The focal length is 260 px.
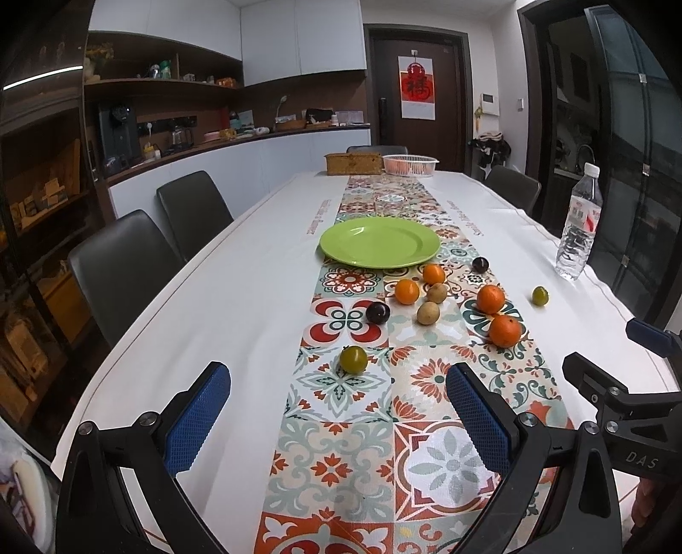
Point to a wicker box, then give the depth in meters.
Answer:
(353, 163), 1.097 meters

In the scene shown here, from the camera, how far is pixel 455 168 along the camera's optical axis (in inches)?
89.22

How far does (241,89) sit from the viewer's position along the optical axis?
1637mm

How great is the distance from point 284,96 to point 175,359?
2436 millimetres

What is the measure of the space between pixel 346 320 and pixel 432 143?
8.315 ft

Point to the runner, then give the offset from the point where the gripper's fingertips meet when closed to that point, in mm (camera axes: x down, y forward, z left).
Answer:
[334, 440], offset (93, 66, 3)

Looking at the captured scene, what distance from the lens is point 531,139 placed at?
52.63 inches

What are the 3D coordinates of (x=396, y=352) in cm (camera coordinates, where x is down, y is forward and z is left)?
(6.7, 27.3, -6.3)

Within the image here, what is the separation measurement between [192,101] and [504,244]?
2217 mm

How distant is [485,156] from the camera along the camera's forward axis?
1.803m

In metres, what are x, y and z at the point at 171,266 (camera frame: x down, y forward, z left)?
(-0.083, 0.786, 0.587)

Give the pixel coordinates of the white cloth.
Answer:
[513, 273]

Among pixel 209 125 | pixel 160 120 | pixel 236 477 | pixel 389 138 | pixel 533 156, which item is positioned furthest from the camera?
pixel 389 138

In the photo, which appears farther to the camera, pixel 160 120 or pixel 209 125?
pixel 209 125

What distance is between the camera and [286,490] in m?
0.159

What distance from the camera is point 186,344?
0.299 metres

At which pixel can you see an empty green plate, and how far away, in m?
[380, 243], 0.487 m

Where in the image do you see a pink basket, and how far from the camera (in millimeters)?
(410, 164), 1011 millimeters

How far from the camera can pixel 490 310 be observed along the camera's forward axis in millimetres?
296

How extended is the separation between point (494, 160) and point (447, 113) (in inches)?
27.40

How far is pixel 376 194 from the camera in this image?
801 mm

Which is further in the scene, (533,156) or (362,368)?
(533,156)

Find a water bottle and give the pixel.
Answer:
(580, 226)
